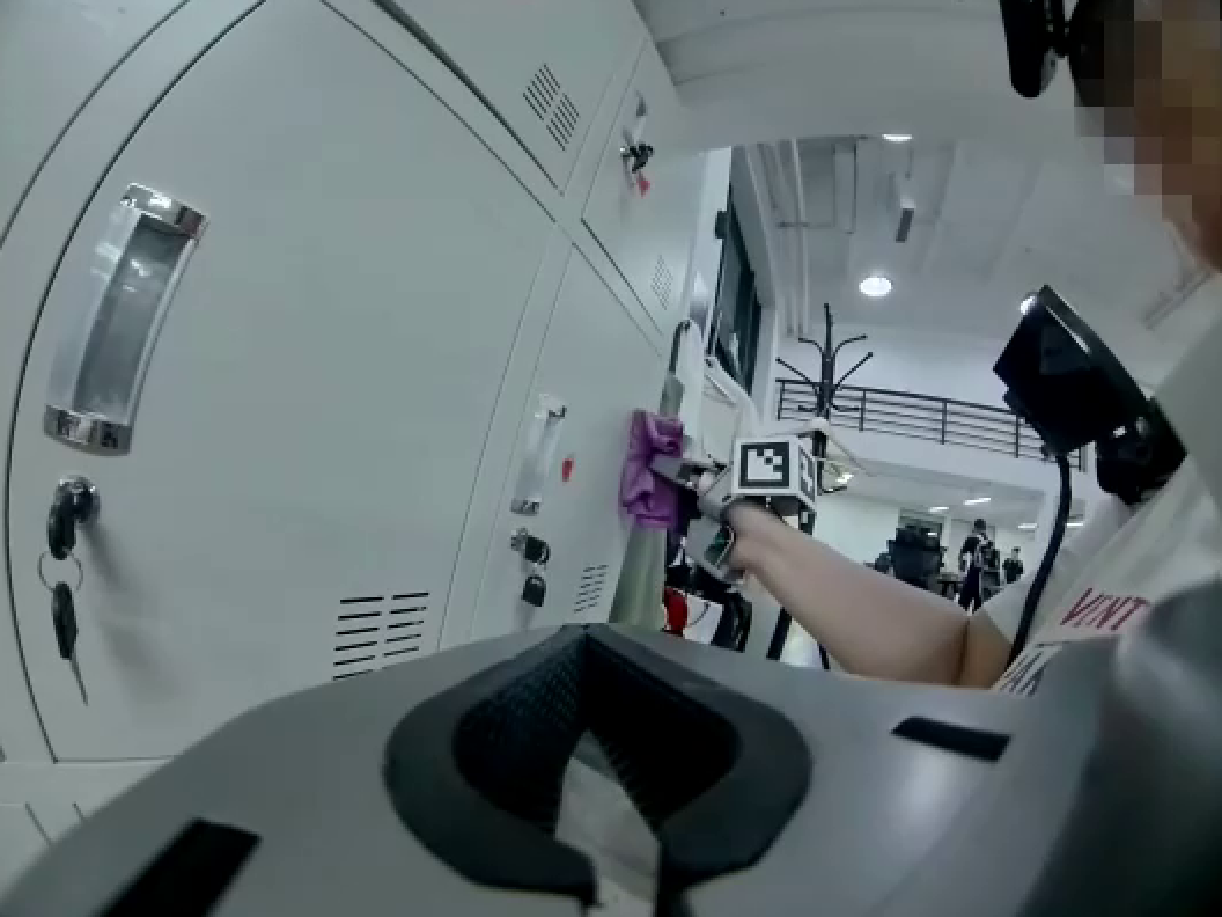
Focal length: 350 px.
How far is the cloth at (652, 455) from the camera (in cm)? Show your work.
True span: about 14.7 cm
Opposite edges: (648, 526), (655, 415)
Span in pixels = sqrt((655 - 648)^2 + (526 - 415)^2) = 111 px
Distance from the camera = focal length * true span / span in pixels = 350 * 14.7 / 111 = 46.4 cm
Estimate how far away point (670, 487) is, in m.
0.449
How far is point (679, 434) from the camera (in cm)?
44.9
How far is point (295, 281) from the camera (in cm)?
13.2
